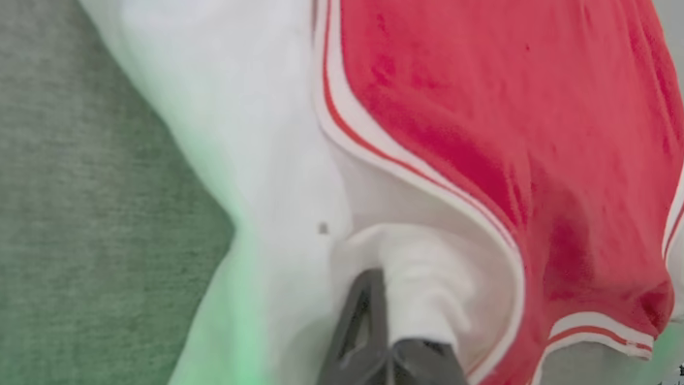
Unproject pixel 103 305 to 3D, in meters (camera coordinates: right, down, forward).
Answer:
(-0.048, 0.023, 0.100)

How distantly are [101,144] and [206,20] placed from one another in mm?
33

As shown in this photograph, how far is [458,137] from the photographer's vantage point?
0.439ft

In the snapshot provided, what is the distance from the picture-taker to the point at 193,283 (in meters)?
0.110

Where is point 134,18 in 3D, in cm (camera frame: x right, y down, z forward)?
(-4.0, -3.3, 9.6)

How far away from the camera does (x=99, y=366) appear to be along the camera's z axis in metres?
0.099

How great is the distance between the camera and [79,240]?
98 millimetres

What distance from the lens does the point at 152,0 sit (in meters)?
0.098

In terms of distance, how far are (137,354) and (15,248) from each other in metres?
0.031

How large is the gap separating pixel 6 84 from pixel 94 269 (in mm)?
38

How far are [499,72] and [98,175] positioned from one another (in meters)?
0.130

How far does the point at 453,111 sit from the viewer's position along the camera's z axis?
138mm

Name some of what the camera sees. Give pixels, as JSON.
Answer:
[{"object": "cloth", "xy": [412, 284]}]

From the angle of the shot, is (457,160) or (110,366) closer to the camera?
(110,366)

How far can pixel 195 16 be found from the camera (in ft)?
0.329

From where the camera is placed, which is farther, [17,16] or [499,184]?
[499,184]

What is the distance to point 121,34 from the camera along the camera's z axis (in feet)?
0.321
